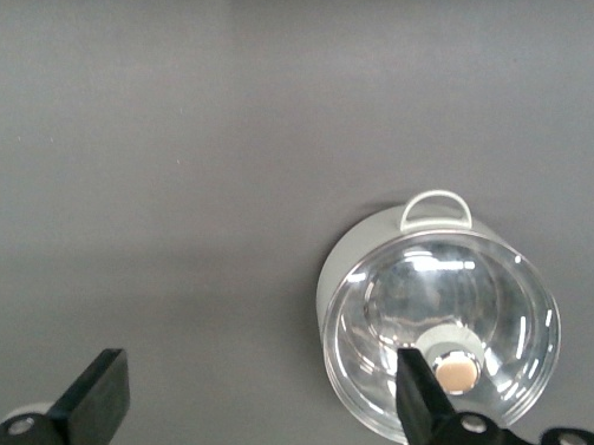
[INFO] depth reading for the surface at [586, 349]: 61.3 cm
[INFO] camera depth of the surface at [395, 316]: 58.2 cm
[INFO] deeper object, the surface at [352, 388] vs the surface at [247, 165]: the surface at [247, 165]
[INFO] the surface at [13, 66] depth estimate: 54.0 cm
[INFO] depth at the surface at [328, 66]: 53.6 cm
[INFO] straight-line distance the surface at [247, 165] to the surface at [13, 66]: 31.3 cm
[INFO] distance camera to the surface at [481, 1]: 51.7 cm
